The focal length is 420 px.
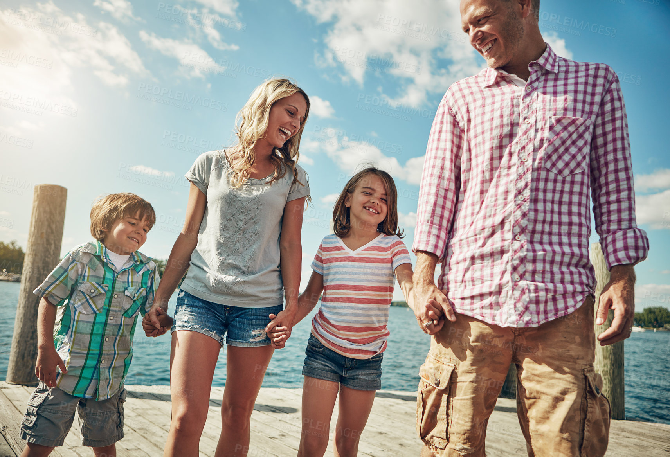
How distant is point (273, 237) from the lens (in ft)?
6.93

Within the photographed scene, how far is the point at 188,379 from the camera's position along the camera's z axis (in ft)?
5.88

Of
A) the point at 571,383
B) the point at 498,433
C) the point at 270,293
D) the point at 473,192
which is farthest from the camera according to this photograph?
the point at 498,433

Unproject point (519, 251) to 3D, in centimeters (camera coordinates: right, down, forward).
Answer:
(61, 8, 139)

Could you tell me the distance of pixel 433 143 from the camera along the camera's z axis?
1.66 m

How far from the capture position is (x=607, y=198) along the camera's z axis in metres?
1.45

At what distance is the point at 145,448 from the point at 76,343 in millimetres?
1169

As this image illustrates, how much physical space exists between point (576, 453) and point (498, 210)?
0.77 metres

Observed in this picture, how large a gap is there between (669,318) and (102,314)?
2257 inches

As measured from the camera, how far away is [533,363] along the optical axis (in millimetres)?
1356

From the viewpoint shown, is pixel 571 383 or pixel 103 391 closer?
pixel 571 383

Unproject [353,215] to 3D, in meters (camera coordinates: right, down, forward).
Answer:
(0.11, -0.08, 2.42)

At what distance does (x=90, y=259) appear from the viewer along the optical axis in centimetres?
219

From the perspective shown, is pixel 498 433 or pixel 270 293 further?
pixel 498 433

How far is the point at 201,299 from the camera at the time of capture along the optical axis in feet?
6.40

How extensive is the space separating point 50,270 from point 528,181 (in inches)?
184

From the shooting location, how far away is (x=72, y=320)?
2.10 meters

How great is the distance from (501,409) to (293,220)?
398 cm

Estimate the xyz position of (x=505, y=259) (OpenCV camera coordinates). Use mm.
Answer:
(564, 103, 1401)

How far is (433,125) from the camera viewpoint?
170 cm

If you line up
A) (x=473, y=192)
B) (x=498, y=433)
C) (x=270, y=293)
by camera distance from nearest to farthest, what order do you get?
(x=473, y=192), (x=270, y=293), (x=498, y=433)

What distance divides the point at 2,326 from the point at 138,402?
25161 mm

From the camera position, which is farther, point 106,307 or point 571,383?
point 106,307
